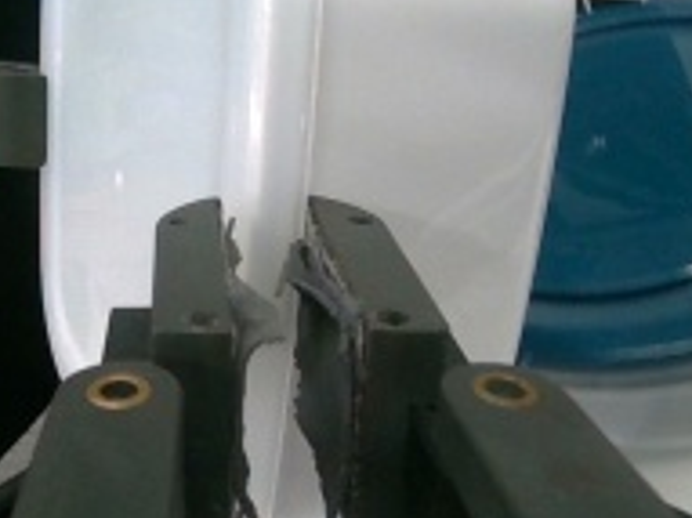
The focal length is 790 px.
Need depth of the surface at (182,52) from the camera. No need to be exact.
Approximately 0.15 m.
Looking at this photo, what's the depth of the surface at (85,436)? No need to be exact.
Estimated at 0.06 m.
What's the spatial distance between the surface at (349,161) and the surface at (534,164)? No need to be exact.
It comes to 0.05 m.
I want the depth gap: how far behind the surface at (534,164) is the surface at (686,19)? No need to be exact.
Roughly 0.11 m farther from the camera.
